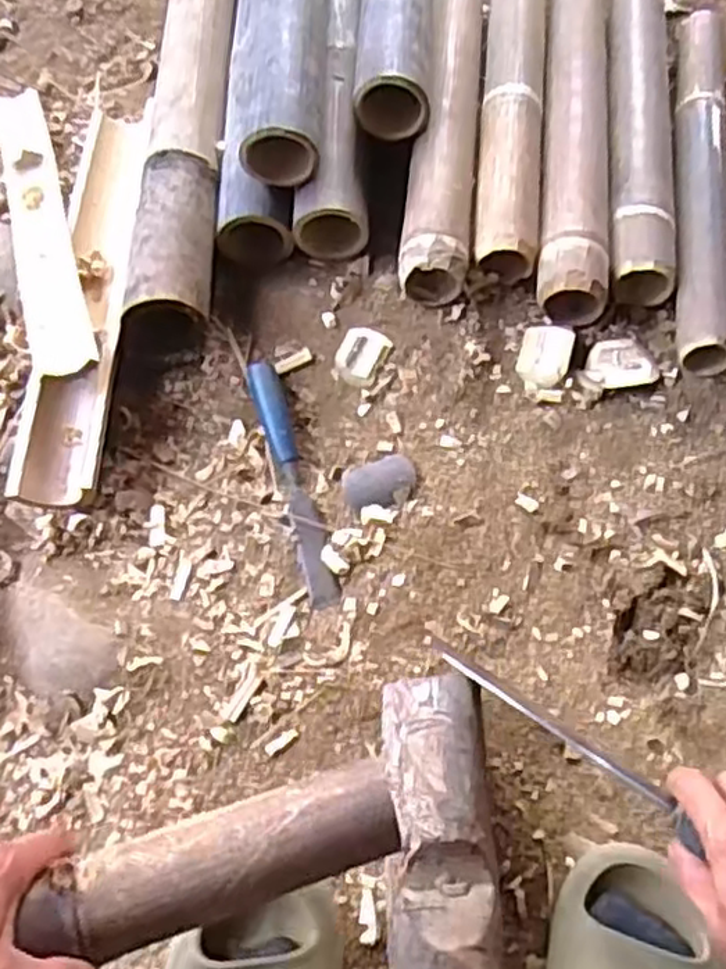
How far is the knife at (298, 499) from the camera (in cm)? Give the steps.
Opposite edges: (259, 362), (329, 605)
True span parallel to the image plane ≈ 21.6 cm
Span in pixels = √((329 - 259)² + (605 - 362)²) = 253 px
Focal length ≈ 860 px
Depth = focal length · true span / span in pixels = 860 · 21.6 / 253 = 73.4 cm
